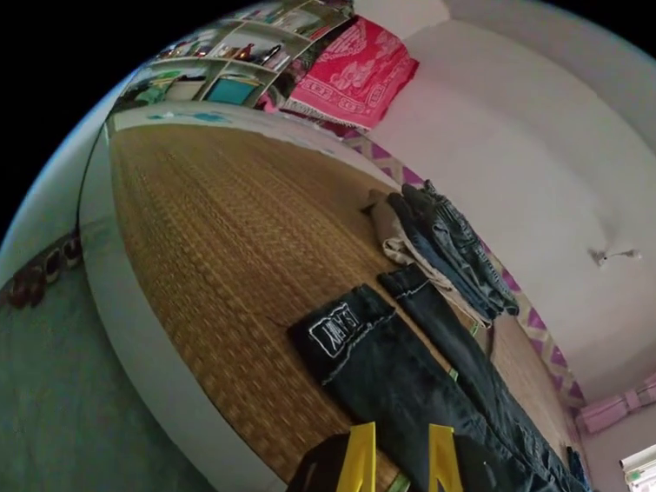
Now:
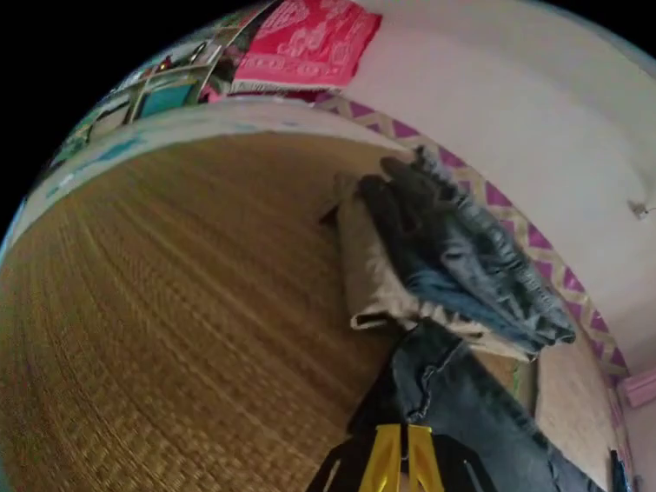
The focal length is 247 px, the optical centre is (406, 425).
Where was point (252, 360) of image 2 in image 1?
[333, 236]
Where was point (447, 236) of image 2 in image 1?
[435, 218]
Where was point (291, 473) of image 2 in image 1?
[347, 272]
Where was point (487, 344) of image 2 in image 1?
[455, 299]
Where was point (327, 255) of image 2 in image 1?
[366, 224]
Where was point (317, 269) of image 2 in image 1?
[361, 226]
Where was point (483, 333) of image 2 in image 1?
[452, 289]
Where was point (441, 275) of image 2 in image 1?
[430, 242]
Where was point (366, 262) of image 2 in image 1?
[391, 225]
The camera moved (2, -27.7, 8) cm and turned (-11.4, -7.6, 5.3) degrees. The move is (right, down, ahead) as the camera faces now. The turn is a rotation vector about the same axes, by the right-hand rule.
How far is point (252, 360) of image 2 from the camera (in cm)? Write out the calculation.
In image 1: (333, 236)
Lens distortion: too large to triangulate
Estimated depth ≈ 16.9 cm
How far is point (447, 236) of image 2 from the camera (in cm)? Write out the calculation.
In image 1: (435, 218)
Lens distortion: too large to triangulate
Estimated depth ≈ 19.7 cm
